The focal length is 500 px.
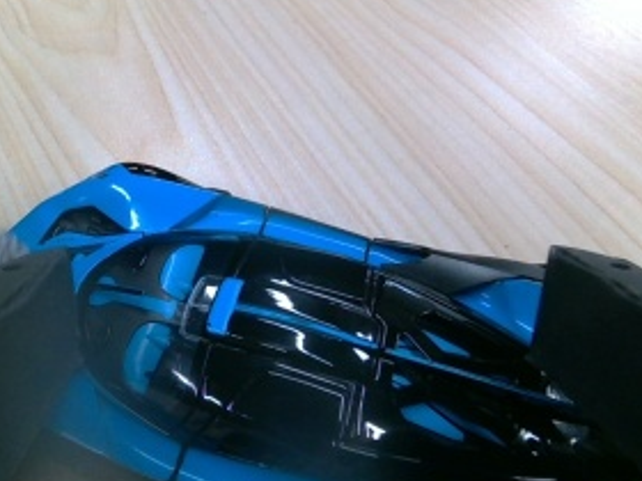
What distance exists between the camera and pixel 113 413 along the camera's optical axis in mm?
79

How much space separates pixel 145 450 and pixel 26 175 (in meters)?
0.098

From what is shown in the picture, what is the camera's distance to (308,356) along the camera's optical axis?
8.8 cm

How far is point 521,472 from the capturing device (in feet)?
0.288

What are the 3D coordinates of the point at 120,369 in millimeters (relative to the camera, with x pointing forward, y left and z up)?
(84, 35, -23)

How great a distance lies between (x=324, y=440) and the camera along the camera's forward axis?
8.4 centimetres

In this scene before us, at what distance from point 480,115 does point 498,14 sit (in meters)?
0.060

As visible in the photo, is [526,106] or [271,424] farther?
[526,106]

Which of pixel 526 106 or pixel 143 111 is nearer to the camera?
pixel 143 111

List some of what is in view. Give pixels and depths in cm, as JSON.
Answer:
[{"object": "car", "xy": [303, 356], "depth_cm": 8.8}]

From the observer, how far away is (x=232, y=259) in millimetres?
105

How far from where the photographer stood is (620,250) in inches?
6.01

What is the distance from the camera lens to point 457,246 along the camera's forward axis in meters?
0.146

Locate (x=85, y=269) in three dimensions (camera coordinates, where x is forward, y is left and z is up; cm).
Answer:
(9.8, 4.9, -0.6)

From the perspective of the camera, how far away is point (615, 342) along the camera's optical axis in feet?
0.251

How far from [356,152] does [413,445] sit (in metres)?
0.096

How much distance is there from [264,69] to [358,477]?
0.449 feet

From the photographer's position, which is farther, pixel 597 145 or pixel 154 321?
pixel 597 145
